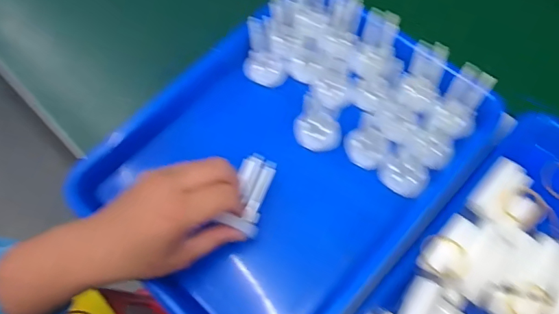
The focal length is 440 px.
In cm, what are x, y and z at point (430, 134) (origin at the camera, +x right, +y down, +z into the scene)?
(13.5, -2.0, 39.6)

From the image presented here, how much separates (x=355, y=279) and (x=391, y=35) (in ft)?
0.714

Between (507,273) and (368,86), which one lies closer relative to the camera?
(507,273)

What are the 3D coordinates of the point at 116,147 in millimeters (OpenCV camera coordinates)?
(-146, -9, 393)

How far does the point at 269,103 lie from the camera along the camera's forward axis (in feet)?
1.437

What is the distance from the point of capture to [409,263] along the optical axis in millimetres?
363

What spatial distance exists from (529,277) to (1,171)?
1.462 metres

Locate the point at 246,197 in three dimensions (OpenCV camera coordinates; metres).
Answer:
(-0.027, 0.034, 0.367)

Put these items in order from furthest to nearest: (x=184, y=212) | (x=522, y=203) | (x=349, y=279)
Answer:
(x=522, y=203), (x=349, y=279), (x=184, y=212)

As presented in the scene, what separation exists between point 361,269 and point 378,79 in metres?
0.182

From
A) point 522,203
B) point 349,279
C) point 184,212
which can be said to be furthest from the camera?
point 522,203

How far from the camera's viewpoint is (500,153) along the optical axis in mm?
405

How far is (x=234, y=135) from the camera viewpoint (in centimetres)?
44.0

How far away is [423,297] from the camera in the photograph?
353mm

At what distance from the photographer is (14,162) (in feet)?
4.509

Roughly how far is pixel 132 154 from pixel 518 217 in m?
0.350

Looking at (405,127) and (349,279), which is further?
(405,127)

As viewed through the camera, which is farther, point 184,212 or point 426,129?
point 426,129

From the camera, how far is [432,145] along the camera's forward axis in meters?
0.393

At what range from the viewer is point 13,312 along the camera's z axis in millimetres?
292

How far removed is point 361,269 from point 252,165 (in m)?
0.123

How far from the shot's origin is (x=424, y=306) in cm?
35.0

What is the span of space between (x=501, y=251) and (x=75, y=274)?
0.334 meters
